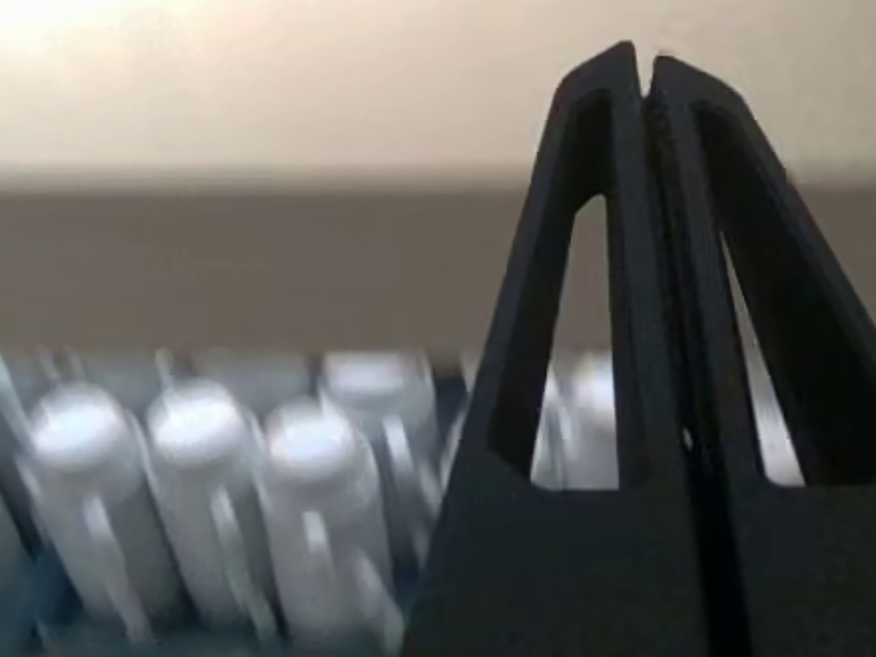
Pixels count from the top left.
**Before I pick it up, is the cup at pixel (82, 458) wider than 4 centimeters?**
yes

